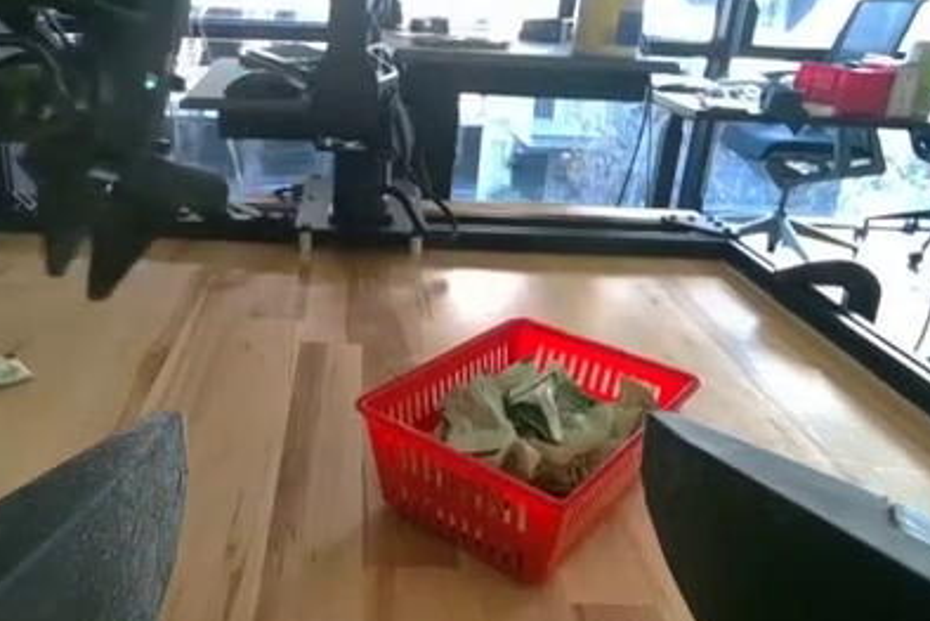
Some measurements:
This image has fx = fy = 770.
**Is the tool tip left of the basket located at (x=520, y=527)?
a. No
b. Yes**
b

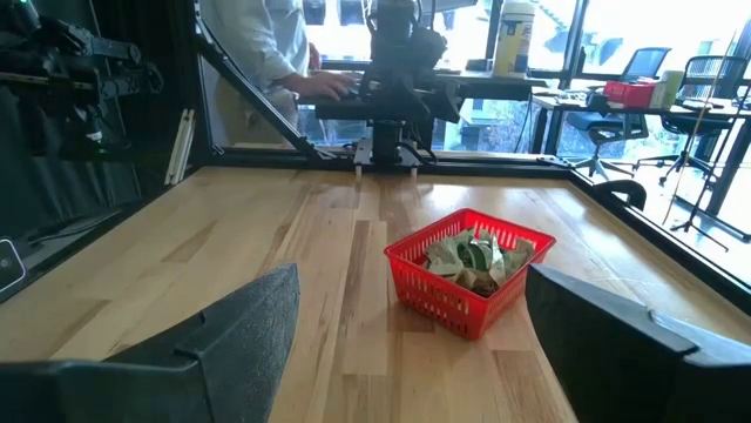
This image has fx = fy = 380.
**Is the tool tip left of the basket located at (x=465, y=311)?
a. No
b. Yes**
b

